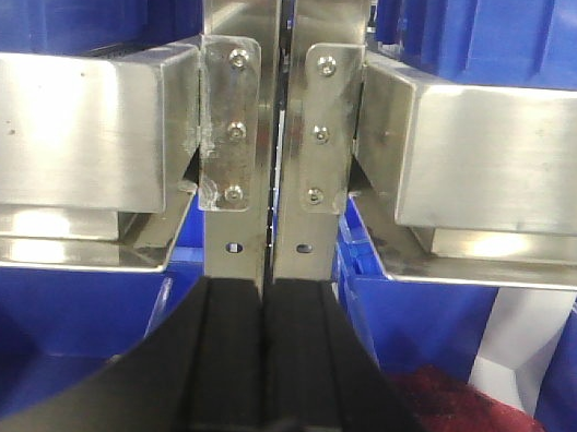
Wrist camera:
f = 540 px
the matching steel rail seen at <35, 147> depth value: 22.4 centimeters
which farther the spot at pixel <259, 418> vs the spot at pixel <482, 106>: the spot at pixel <482, 106>
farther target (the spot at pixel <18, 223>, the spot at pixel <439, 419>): the spot at pixel <439, 419>
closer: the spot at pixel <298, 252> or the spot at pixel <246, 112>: the spot at pixel <246, 112>
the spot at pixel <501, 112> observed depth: 23.9 centimeters
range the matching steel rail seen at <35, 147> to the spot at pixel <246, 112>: 16.7 centimeters
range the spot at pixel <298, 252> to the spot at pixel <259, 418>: 35.3 centimeters
